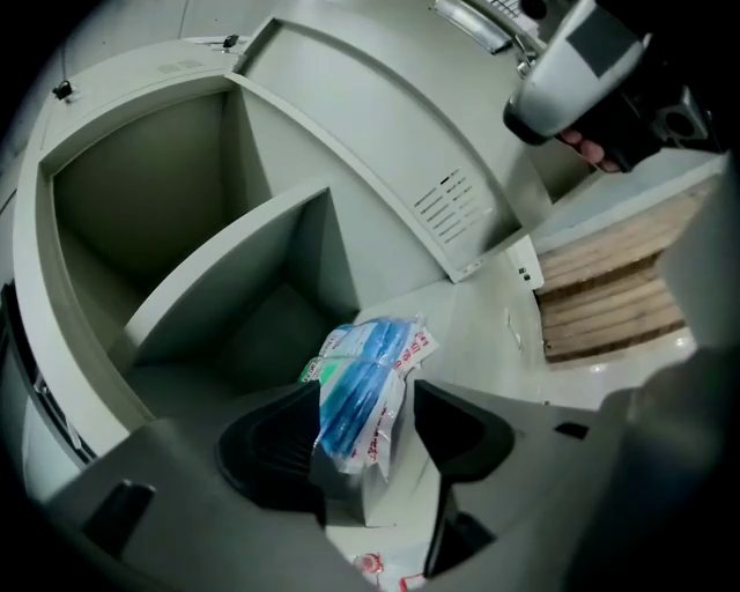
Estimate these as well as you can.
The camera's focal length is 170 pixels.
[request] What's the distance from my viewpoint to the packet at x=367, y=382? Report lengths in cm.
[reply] 13.8 centimeters
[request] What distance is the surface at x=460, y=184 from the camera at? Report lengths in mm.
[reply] 153 millimeters
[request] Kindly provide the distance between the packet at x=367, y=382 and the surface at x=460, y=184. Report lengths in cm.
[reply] 21.4 centimeters
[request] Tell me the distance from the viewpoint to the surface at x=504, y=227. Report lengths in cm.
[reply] 16.1 centimeters
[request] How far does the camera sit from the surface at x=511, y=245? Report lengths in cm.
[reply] 16.0 centimeters
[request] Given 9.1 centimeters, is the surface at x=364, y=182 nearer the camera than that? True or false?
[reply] False
